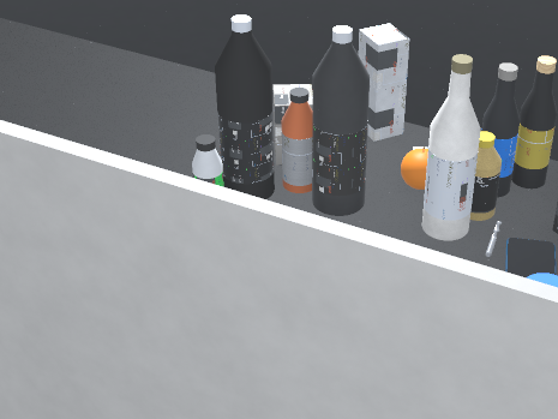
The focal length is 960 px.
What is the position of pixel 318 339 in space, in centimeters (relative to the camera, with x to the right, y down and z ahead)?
(4.1, 13.3, 98.9)

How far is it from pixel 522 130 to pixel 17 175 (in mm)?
854

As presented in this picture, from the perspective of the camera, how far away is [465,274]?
2.787ft

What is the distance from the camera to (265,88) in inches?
58.92

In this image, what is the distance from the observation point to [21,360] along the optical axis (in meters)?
1.291

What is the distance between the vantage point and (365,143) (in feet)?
4.984

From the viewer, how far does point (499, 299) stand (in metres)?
0.845

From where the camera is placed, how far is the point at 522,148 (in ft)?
5.222

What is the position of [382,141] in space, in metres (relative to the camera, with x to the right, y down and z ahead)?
(0.190, -0.126, 1.760)

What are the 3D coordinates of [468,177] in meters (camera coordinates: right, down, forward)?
(0.289, -0.049, 1.449)

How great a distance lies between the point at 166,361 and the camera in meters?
1.138

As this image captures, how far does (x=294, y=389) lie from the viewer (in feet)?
3.449

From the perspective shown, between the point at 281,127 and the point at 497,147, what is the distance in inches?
14.53

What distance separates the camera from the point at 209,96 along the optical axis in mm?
1902
